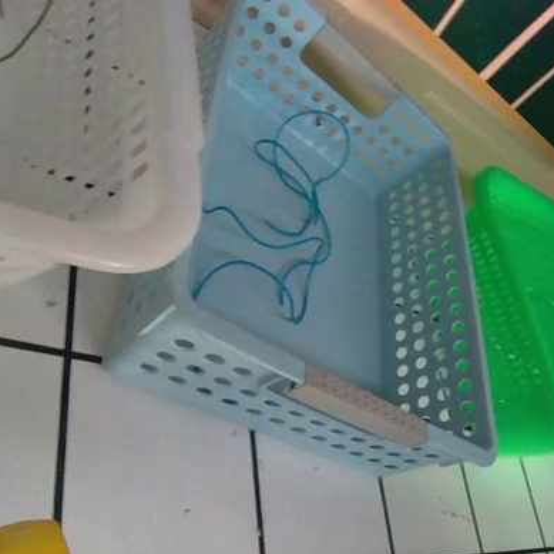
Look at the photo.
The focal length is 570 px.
Q1. A crop window starts centred on the image; to bring it closer to the light blue basket @ (x=419, y=378), should it slide left or right?
A1. right

Q2. Does hugging the right side of the frame give more or less clearance from the light blue basket @ (x=419, y=378) than hugging the left side?
A2. less

Q3. If the white basket @ (x=51, y=155) gets towed away from the middle of the image, which side goes last, right or left?
A3. right

